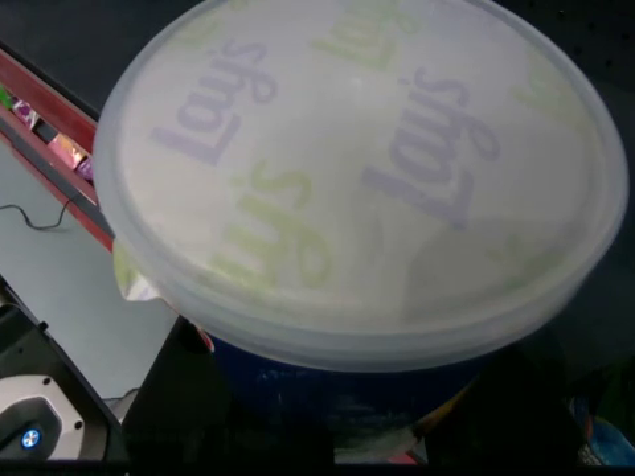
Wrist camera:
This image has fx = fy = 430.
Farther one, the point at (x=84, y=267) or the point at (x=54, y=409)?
the point at (x=84, y=267)
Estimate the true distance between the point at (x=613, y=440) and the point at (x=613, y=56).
32 centimeters
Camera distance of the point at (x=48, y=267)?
133 centimeters
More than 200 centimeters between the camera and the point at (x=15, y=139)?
nope
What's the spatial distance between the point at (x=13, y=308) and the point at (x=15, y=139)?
134 centimeters
